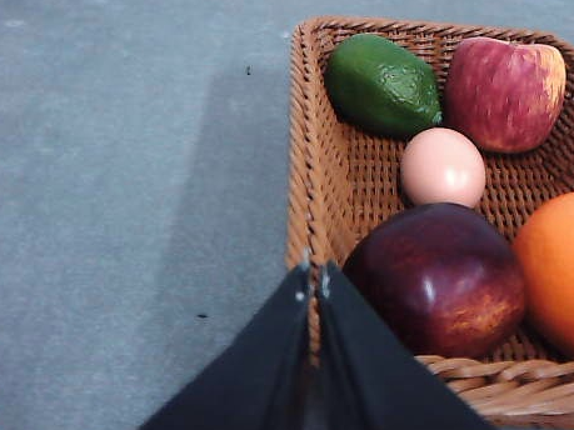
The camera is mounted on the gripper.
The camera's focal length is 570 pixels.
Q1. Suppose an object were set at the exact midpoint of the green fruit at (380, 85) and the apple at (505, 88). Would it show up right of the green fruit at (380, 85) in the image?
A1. yes

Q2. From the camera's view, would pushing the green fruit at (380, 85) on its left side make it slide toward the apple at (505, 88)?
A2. yes

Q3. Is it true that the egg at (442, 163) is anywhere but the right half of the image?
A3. no

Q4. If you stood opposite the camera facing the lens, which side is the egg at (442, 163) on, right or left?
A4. left

